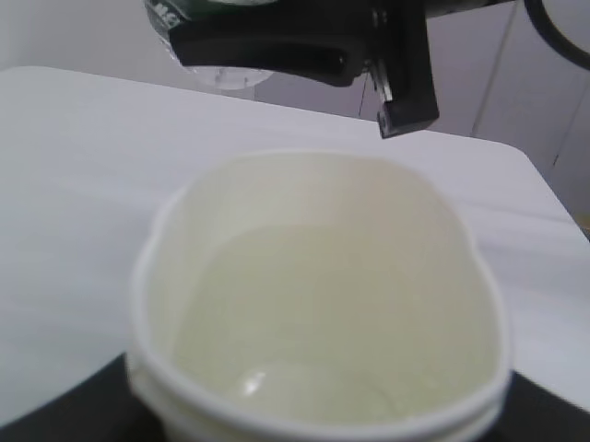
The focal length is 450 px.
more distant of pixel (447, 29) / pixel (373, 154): Pixel (447, 29)
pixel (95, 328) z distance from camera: 212 millimeters
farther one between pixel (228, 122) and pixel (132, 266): Pixel (228, 122)
